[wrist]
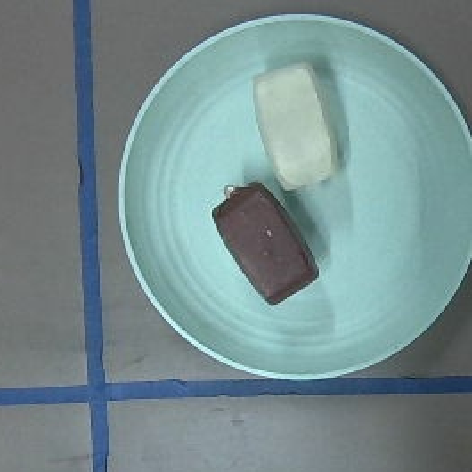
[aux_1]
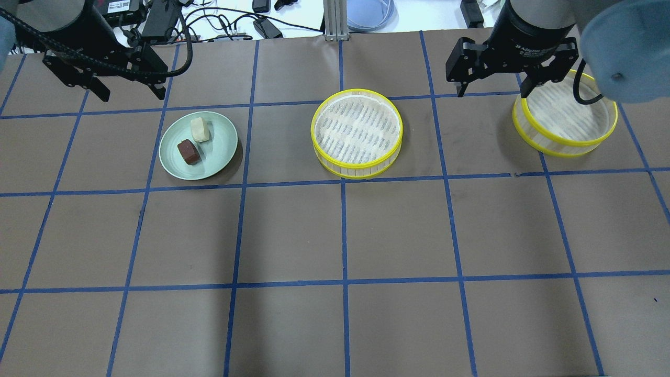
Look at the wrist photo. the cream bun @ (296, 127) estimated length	6.2 cm
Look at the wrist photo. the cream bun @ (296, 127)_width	3.6 cm
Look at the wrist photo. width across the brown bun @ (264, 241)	3.6 cm
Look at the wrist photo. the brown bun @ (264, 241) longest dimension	6.4 cm
